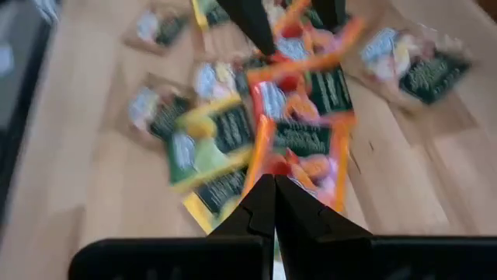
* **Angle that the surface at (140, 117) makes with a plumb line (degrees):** 86°
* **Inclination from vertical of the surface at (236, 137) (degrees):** 87°
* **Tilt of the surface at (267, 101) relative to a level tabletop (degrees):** 4°
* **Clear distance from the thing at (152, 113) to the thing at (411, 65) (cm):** 13.0 cm
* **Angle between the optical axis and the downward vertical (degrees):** 29°
